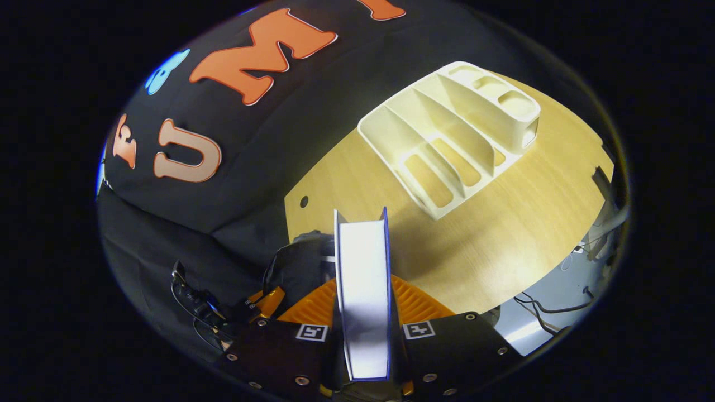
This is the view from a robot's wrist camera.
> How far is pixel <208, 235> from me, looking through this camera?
approx. 27.9 in
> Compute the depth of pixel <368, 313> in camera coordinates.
approx. 4.2 in
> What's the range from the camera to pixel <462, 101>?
approx. 12.0 in
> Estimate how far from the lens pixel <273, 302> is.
approx. 11.4 in
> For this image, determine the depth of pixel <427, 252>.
approx. 14.5 in
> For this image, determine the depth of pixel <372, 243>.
approx. 5.0 in
